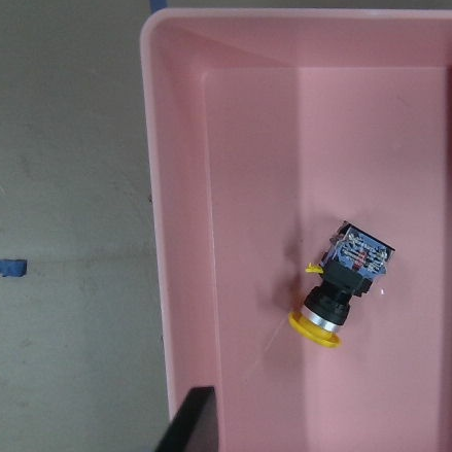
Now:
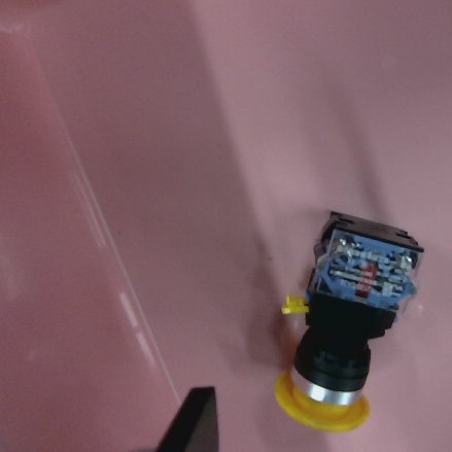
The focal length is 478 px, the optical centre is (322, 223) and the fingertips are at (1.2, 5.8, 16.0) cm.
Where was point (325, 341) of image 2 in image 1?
[328, 290]
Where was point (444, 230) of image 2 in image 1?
[406, 246]
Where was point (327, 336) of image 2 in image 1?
[330, 288]
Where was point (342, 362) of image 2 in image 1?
[336, 304]
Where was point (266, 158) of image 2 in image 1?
[315, 181]
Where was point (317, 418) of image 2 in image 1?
[312, 334]
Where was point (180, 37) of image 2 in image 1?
[287, 104]
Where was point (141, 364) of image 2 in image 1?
[207, 293]
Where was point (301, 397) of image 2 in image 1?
[304, 321]
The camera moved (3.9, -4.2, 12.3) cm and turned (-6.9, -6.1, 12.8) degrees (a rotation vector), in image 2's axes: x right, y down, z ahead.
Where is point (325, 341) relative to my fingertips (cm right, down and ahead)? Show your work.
In image 1: (328, 290)
Lens distortion: small
Without the rotation = (328, 290) rotated by (6.9, 6.1, -12.8) degrees = (387, 224)
Parallax in y = 224 - 341 = -117 px
Pixels from centre = 224 - 223 = 1 px
Depth = (focal length · move down - pixels from centre · move ahead) / parallax = (478 · (-4.2) - 1 · 12.3) / (-117) = (-2007.6 - 12.3) / (-117) = -2019.9 / (-117) = 17.3 cm
Right of the camera = (x - centre x) · depth / focal length = (325 - 322) · 17.3 / 478 = 0.1 cm
Down from the camera = (y - centre y) · depth / focal length = (341 - 223) · 17.3 / 478 = 4.3 cm
Offset = (right, down, depth) - fingertips = (0.1, 4.3, 17.3) - (1.2, 5.8, 16.0) = (-1.1, -1.5, 1.3) cm
Would closing now pinch that exact spot? maybe
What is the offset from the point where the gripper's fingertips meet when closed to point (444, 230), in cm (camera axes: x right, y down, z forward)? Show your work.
In image 1: (406, 246)
Lens distortion: small
Without the rotation = (406, 246) rotated by (6.9, 6.1, -12.8) degrees = (456, 163)
Parallax in y = 163 - 230 = -67 px
Pixels from centre = 163 - 223 = -60 px
Depth = (focal length · move down - pixels from centre · move ahead) / parallax = (478 · (-4.2) - (-60) · 12.3) / (-67) = (-2007.6 - (-738)) / (-67) = -1269.6 / (-67) = 18.9 cm
Right of the camera = (x - centre x) · depth / focal length = (444 - 322) · 18.9 / 478 = 4.8 cm
Down from the camera = (y - centre y) · depth / focal length = (230 - 223) · 18.9 / 478 = 0.3 cm
Offset = (right, down, depth) - fingertips = (4.8, 0.3, 18.9) - (1.2, 5.8, 16.0) = (3.6, -5.5, 2.9) cm
Would closing now pinch that exact spot? no
